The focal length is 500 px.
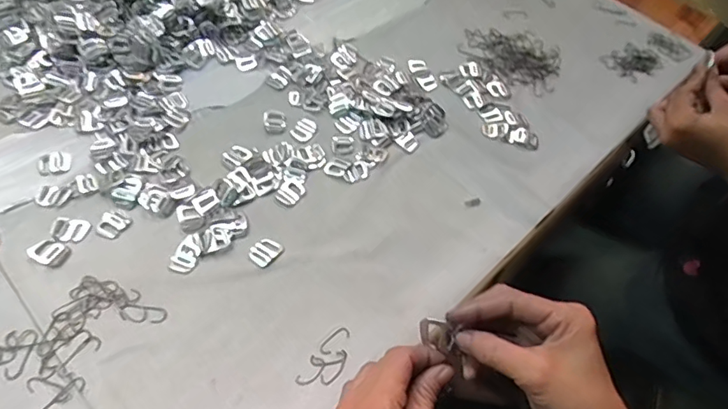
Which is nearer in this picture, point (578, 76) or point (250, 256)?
point (250, 256)

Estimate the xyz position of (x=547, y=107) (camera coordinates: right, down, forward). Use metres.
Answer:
(0.258, -0.135, 0.701)

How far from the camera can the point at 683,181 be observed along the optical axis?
0.652 metres

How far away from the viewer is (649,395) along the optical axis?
3.586ft

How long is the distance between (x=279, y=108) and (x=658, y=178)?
513 mm

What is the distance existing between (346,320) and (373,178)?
0.594 ft

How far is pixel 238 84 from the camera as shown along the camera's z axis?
0.668 m

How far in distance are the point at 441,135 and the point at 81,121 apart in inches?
17.49

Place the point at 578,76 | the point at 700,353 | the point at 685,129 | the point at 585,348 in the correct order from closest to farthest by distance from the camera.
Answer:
the point at 585,348
the point at 685,129
the point at 700,353
the point at 578,76

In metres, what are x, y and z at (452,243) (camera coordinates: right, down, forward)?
(0.099, 0.044, 0.558)

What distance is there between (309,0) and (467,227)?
0.455 m

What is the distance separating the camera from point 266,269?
51.8cm

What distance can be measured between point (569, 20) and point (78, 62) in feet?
2.307

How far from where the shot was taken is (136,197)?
0.550m

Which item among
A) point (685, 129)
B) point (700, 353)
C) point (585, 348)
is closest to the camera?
point (585, 348)

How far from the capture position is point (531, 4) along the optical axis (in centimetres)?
80.7

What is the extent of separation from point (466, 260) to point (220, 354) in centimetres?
26.8

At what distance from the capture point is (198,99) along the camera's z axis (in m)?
0.646

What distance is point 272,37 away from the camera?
71.9cm

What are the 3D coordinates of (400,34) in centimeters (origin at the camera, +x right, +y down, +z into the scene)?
(5.5, -25.6, 75.4)

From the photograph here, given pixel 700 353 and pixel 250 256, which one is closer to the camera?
pixel 250 256

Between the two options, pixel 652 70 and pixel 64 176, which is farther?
pixel 652 70

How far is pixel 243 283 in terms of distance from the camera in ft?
1.661
